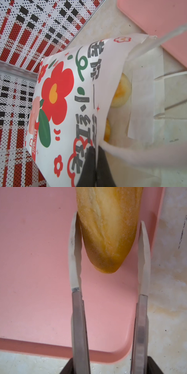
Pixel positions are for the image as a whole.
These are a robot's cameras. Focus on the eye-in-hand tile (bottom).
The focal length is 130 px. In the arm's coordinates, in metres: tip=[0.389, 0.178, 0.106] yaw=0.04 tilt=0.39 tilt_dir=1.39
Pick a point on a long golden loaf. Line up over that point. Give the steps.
Long golden loaf: pixel (108, 218)
Going straight down, the gripper lands at: (101, 324)
Gap right in the image ≈ 0.002 m
Gap up in the image ≈ 0.102 m
Image right, in the arm's axes = (cos(yaw), sin(yaw)) = (cos(0.04), sin(0.04)) = (0.999, 0.040)
Image up, in the arm's axes = (-sin(yaw), cos(yaw)) = (-0.040, 0.999)
Move = gap right × image right + gap up × image up = 0.002 × (0.999, 0.040) + 0.102 × (-0.040, 0.999) = (-0.002, 0.102) m
Goal = tip + move = (0.389, 0.178) + (-0.002, 0.102) = (0.387, 0.280) m
Distance to move = √((-0.002)² + 0.102²) = 0.102 m
Lined up before the move (within 0.02 m)? 0.102 ≥ 0.02, so no
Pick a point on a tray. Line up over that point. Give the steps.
Tray: pixel (1, 258)
Going straight down, the gripper lands at: (101, 324)
Gap right in the image ≈ -0.124 m
Gap up in the image ≈ 0.084 m
Image right, in the arm's axes = (cos(yaw), sin(yaw)) = (cos(0.04), sin(0.04)) = (0.999, 0.040)
Image up, in the arm's axes = (-sin(yaw), cos(yaw)) = (-0.040, 0.999)
Move = gap right × image right + gap up × image up = -0.124 × (0.999, 0.040) + 0.084 × (-0.040, 0.999) = (-0.127, 0.079) m
Goal = tip + move = (0.389, 0.178) + (-0.127, 0.079) = (0.262, 0.257) m
Distance to move = √((-0.127)² + 0.079²) = 0.150 m
Lined up before the move (within 0.02 m)? 0.150 ≥ 0.02, so no
